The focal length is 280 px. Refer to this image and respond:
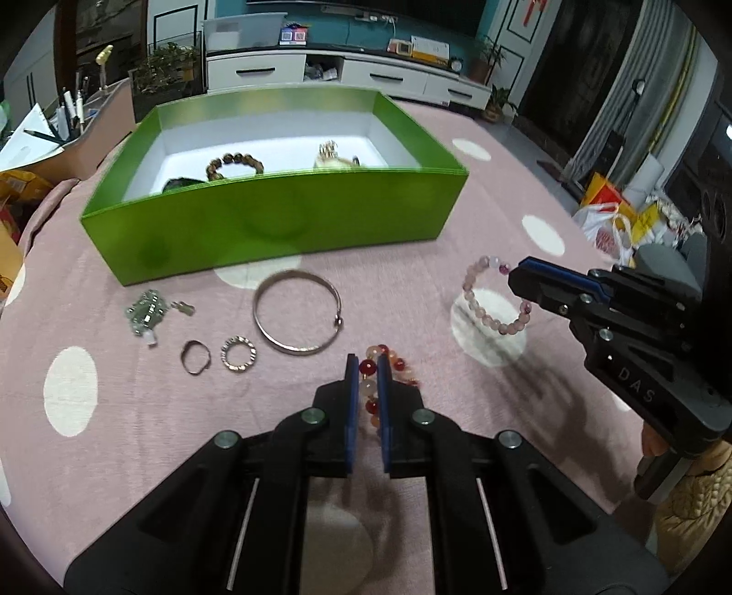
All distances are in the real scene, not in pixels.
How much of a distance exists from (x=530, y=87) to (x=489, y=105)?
64.8 centimetres

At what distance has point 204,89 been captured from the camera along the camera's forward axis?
1.234m

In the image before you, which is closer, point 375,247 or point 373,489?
point 373,489

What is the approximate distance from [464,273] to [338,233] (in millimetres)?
113

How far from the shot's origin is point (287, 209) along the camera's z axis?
0.168 m

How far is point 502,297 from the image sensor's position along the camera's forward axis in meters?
0.227

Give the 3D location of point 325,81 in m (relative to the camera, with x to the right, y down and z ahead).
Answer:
(-0.264, -1.349, 1.437)

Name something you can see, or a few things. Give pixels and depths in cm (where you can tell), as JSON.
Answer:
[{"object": "bangle", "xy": [298, 317]}, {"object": "glossy green cardboard box", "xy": [284, 219], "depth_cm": 17.5}, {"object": "pink bracelet", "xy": [492, 300]}]

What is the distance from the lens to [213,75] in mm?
1117

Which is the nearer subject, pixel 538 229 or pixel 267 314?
pixel 267 314

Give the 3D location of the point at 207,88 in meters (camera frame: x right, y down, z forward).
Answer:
(-0.967, -1.237, 1.181)

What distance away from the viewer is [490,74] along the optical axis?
5.625 ft

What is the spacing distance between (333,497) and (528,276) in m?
0.163

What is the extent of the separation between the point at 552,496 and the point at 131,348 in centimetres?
22.7

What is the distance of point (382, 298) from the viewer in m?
0.203

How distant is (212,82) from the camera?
3.788 feet

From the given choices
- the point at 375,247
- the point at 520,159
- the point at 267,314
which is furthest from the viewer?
the point at 520,159

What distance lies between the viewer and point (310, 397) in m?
0.153
